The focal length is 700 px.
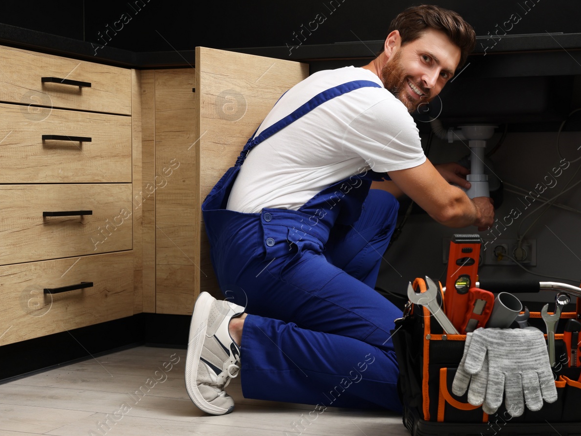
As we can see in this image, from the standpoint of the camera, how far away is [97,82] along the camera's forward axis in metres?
1.81

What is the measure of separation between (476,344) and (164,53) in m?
1.19

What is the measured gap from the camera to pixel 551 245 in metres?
2.07

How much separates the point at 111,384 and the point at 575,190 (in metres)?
1.39

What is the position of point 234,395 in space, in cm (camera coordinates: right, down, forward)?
(-12, 37, 149)

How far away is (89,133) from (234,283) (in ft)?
2.07

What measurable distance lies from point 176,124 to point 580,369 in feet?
4.00

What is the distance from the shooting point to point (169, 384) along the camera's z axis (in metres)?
1.60

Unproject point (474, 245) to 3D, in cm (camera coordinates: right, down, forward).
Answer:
(28, 4, 107)

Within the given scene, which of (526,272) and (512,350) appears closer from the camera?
(512,350)

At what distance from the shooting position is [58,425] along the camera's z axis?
4.28 feet

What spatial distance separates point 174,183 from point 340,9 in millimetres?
828

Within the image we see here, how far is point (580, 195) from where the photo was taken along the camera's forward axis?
6.64 ft

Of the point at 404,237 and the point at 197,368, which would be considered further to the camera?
the point at 404,237

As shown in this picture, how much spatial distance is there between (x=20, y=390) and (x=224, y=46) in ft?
4.35

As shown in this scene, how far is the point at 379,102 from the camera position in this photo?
54.5 inches

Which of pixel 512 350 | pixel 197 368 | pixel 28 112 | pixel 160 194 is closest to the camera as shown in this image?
pixel 512 350

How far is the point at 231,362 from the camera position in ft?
4.48

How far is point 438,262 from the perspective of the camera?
7.22 feet

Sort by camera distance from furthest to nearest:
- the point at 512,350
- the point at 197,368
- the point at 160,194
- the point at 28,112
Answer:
the point at 160,194
the point at 28,112
the point at 197,368
the point at 512,350

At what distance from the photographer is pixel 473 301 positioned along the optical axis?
3.53ft

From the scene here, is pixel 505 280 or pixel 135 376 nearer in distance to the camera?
pixel 505 280

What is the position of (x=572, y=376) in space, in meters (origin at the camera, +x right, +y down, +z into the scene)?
(0.44, 0.25, 1.09)
